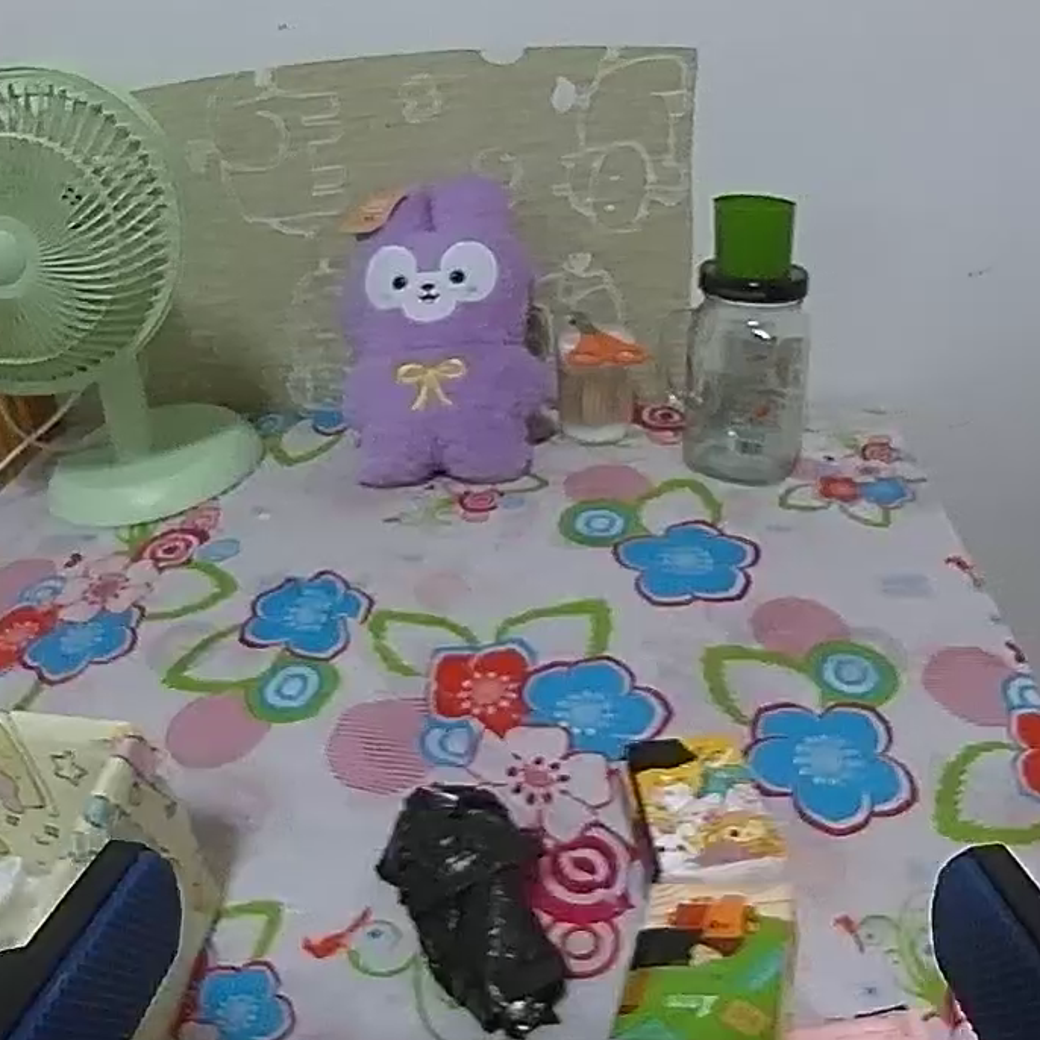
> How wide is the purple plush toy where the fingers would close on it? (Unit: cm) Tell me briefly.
Maybe 12 cm.
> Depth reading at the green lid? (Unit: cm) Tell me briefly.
Depth: 53 cm.
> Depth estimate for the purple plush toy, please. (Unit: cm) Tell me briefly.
Looks like 60 cm.
